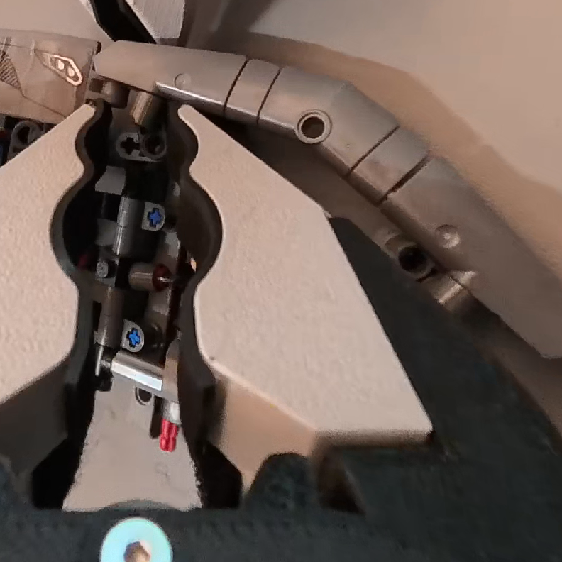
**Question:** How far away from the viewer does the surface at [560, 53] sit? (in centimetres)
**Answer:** 12.4 centimetres

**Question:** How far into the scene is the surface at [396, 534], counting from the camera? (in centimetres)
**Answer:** 6.4 centimetres

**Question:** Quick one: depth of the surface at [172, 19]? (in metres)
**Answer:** 0.131 metres

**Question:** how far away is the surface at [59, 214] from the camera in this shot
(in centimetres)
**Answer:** 8.8 centimetres

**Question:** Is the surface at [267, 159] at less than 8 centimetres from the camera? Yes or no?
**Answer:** No

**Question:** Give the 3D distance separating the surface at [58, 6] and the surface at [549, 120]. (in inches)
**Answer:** 6.4 inches

